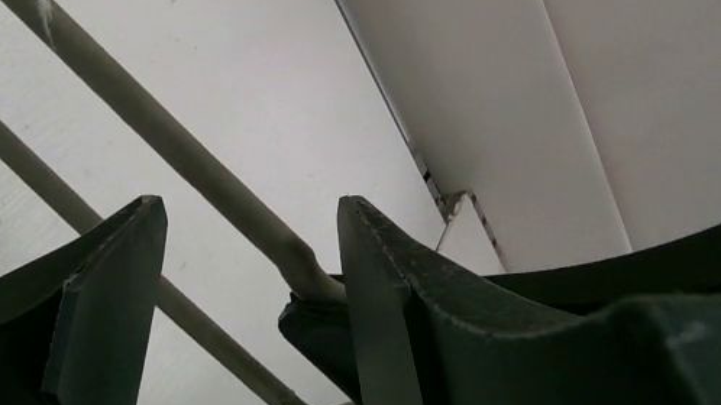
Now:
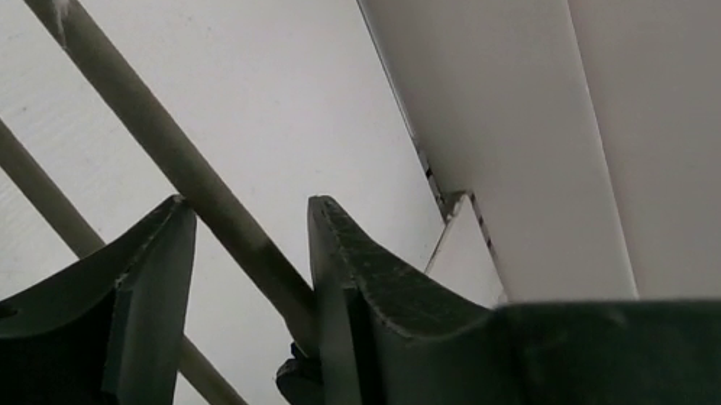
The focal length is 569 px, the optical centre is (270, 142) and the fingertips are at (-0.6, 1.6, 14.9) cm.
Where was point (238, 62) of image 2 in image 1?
[227, 78]
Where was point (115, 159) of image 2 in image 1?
[112, 170]
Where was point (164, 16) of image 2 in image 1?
[153, 39]
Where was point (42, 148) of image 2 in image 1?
[47, 159]
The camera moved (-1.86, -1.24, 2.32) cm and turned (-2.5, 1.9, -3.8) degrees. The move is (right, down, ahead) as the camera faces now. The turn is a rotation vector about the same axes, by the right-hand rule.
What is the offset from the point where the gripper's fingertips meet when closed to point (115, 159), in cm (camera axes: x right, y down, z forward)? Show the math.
Same point in image 1: (112, 170)
Lens distortion: small
Corrected for the turn = (112, 170) rotated by (2.5, -1.9, 3.8) degrees = (91, 134)
Parallax in y = 134 - 159 = -25 px
Pixels from centre = 134 - 142 = -8 px
Depth = (focal length × move down - pixels from centre × move ahead) / parallax = (569 × (-1.24) - (-8) × 2.32) / (-25) = (-705.56 - (-18.56)) / (-25) = -687 / (-25) = 27.5 cm
Right of the camera = (x - centre x) × depth / focal length = (115 - 270) × 27.5 / 569 = -7.5 cm
Down from the camera = (y - centre y) × depth / focal length = (159 - 142) × 27.5 / 569 = 0.8 cm
From the fingertips = (right, down, depth) - fingertips = (-7.5, 0.8, 27.5) - (-0.6, 1.6, 14.9) = (-6.9, -0.8, 12.6) cm
Between the fingers? no
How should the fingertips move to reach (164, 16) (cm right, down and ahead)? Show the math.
Same point in image 1: (153, 39)
Lens distortion: small
Corrected for the turn = (153, 39) rotated by (2.5, -1.9, 3.8) degrees = (140, 4)
Parallax in x = 140 - 164 = -24 px
Pixels from centre = 140 - 270 = -130 px
Depth = (focal length × move right - pixels from centre × move ahead) / parallax = (569 × (-1.86) - (-130) × 2.32) / (-24) = (-1058.34 - (-301.6)) / (-24) = -756.74 / (-24) = 31.5 cm
Right of the camera = (x - centre x) × depth / focal length = (164 - 270) × 31.5 / 569 = -5.9 cm
Down from the camera = (y - centre y) × depth / focal length = (16 - 142) × 31.5 / 569 = -7.0 cm
From the fingertips = (right, down, depth) - fingertips = (-5.9, -7.0, 31.5) - (-0.6, 1.6, 14.9) = (-5.3, -8.6, 16.6) cm
Between the fingers? no
